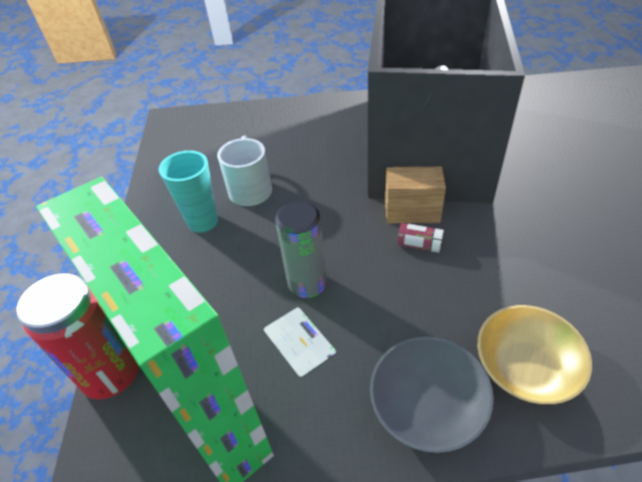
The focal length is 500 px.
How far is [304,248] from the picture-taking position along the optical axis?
1.949ft

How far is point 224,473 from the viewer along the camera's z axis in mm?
480

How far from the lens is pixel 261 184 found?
2.574 ft

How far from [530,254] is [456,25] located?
437 mm

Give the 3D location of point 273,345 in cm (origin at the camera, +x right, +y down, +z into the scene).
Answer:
(-5.9, 13.1, 62.5)

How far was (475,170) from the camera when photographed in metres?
0.726

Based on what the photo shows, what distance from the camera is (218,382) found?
38.6 cm

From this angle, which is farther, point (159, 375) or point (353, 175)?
point (353, 175)

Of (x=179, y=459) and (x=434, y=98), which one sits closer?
(x=179, y=459)

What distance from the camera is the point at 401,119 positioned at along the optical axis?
0.681 m

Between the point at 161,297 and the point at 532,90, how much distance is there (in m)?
0.898

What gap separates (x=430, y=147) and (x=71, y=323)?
49.9 cm

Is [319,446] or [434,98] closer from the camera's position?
[319,446]

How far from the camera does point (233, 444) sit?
459 mm

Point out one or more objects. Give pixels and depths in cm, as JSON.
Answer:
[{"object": "bowl", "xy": [431, 394], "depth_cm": 56.0}, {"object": "card", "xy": [299, 341], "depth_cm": 62.5}, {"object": "cup", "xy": [191, 189], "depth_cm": 69.9}]

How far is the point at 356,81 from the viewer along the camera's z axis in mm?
2697

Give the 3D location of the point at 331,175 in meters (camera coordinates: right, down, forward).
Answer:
(0.019, -0.112, 0.842)

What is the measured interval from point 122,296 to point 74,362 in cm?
22.3
